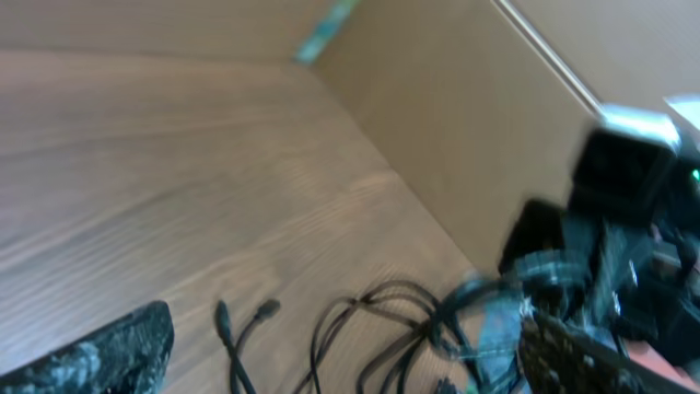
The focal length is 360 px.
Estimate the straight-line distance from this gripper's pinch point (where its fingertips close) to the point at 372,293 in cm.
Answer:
54.6

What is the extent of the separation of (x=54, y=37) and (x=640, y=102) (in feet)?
3.255

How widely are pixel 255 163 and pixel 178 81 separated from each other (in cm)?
19.4

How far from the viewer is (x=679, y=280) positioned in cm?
21.4

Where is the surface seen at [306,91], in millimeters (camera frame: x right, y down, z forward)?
(-112, -268, 898)

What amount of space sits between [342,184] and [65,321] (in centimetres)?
52.0

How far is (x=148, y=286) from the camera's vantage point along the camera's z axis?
391 mm

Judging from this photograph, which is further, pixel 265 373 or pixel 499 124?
pixel 499 124

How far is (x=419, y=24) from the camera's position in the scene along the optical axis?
838 mm

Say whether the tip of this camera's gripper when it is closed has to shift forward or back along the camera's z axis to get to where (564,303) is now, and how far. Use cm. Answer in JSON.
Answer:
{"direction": "forward", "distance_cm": 8.0}

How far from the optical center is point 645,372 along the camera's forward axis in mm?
63

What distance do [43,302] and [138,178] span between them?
0.180 metres

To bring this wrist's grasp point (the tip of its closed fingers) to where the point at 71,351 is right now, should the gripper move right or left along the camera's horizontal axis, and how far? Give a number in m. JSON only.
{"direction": "left", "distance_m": 0.052}

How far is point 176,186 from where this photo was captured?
48.9 centimetres

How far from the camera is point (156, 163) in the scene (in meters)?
0.489

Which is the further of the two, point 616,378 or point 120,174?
point 120,174

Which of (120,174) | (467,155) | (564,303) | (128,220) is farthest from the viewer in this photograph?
(467,155)

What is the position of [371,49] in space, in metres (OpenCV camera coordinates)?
(0.052, -0.379, 0.910)

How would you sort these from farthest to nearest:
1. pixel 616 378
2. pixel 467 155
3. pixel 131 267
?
pixel 467 155 > pixel 131 267 > pixel 616 378

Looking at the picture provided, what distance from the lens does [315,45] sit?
0.964 metres

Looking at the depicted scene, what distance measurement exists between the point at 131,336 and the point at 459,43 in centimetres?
87.8

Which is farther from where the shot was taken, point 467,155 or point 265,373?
point 467,155

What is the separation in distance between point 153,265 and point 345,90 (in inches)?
28.05

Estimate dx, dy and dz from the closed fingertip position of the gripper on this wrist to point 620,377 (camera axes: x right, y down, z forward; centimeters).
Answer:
(4.9, -0.2, -3.3)

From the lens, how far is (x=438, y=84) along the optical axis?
2.814 feet

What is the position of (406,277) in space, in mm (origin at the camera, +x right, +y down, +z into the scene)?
(111, 161, 718)

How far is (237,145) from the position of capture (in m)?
0.617
